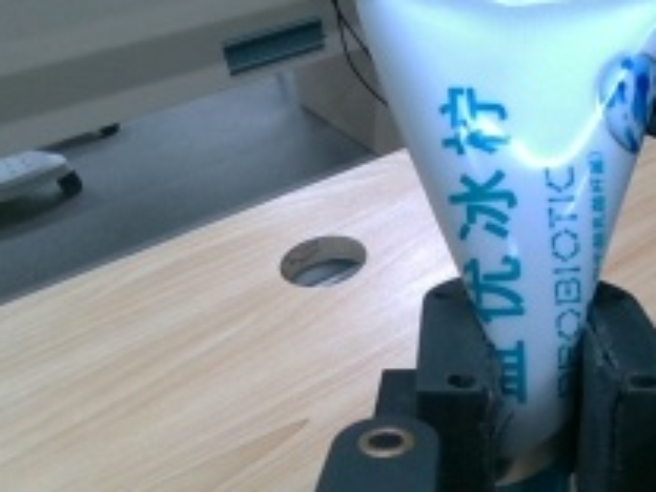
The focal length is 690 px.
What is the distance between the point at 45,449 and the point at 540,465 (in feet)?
0.918

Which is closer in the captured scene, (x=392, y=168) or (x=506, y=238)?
(x=506, y=238)

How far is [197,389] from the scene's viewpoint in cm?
33.0

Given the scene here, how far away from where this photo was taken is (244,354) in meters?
0.343

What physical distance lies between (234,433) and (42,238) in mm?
1524

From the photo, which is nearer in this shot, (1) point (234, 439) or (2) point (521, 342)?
(2) point (521, 342)

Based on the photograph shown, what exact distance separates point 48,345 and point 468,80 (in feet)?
1.128

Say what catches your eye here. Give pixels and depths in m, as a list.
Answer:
- white tube [518, 121]: 0.079 m

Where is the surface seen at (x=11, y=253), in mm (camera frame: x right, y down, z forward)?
(-688, 23, 1671)

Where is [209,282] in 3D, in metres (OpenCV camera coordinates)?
(-0.064, 0.021, 0.401)

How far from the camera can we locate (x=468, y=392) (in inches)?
2.95

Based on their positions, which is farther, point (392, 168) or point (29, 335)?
point (392, 168)

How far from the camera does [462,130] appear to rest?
3.20 inches

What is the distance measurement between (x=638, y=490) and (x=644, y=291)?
282 mm

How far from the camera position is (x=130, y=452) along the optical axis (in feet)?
1.000

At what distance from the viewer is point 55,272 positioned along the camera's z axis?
1.572 metres

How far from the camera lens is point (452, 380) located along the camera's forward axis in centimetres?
7.8

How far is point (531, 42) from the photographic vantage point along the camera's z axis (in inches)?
3.08
